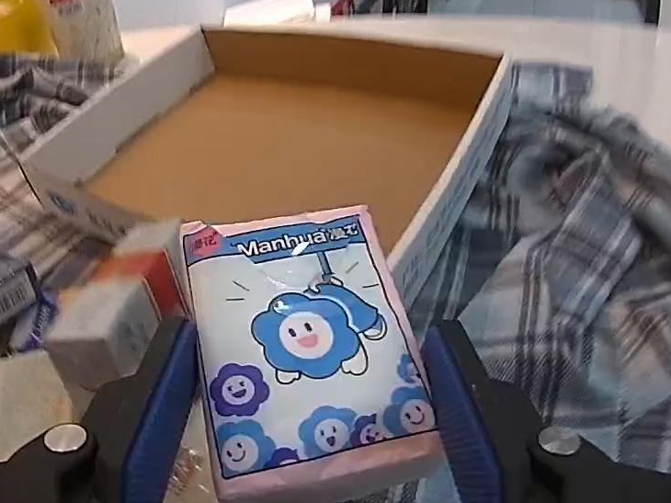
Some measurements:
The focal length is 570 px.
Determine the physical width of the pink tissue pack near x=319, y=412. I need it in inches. That'd be about 1.8 in.
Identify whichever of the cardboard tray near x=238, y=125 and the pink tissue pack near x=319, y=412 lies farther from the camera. It's the cardboard tray.
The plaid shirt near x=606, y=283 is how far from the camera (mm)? Somewhere near 203 mm.
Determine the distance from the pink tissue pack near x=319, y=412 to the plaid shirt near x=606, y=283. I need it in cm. About 15.5 cm.
